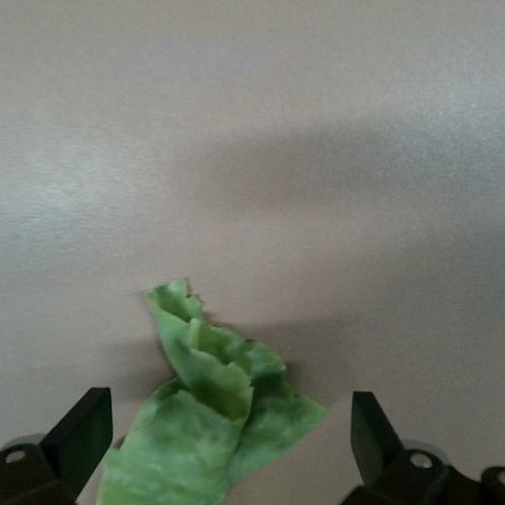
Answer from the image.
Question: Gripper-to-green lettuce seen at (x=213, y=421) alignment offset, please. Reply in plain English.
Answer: 0.7 cm left and 0.3 cm down.

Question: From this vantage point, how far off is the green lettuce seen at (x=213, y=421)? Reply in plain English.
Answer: The green lettuce seen at (x=213, y=421) sits about 16.1 cm away.

